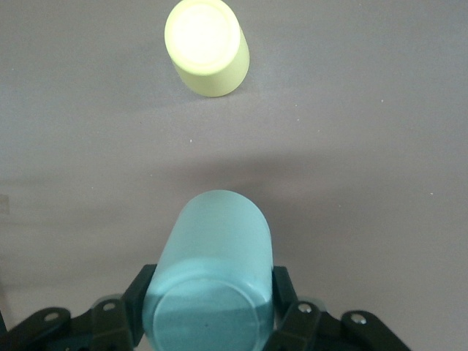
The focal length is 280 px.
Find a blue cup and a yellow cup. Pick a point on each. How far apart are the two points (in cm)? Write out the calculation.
Blue cup: at (208, 299), depth: about 11.6 cm
Yellow cup: at (207, 47), depth: about 20.7 cm
Offset in the image plane: about 14.6 cm
Depth offset = 20.7 - 11.6 = 9.1 cm
Total distance = sqrt(offset in the image plane^2 + depth offset^2) = sqrt(14.6^2 + 9.1^2) = 17.2 cm
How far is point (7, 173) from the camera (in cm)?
31.3
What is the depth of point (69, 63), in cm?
29.1
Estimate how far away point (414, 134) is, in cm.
29.8
